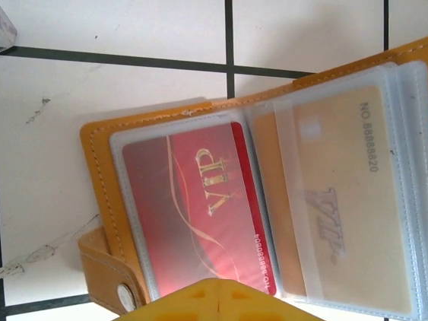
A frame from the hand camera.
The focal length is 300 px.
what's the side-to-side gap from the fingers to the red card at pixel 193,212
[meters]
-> left: 0.010 meters
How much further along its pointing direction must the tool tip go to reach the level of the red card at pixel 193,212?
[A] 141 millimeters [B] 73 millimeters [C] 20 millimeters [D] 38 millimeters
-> D
